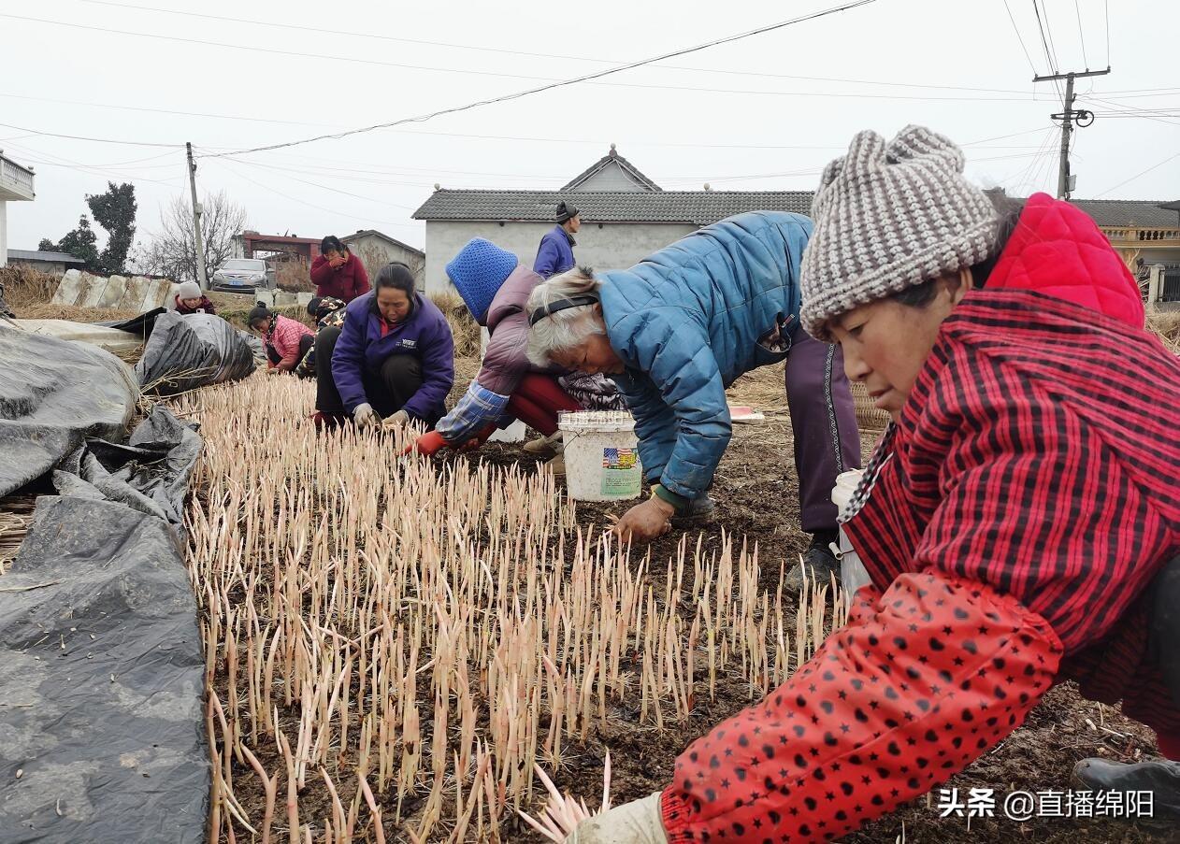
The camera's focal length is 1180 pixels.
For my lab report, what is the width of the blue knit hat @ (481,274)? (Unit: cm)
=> 21cm.
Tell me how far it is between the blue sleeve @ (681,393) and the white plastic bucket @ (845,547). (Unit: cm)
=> 61cm.
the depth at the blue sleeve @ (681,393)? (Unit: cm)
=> 283cm.
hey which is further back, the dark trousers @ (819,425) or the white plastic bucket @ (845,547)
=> The dark trousers.
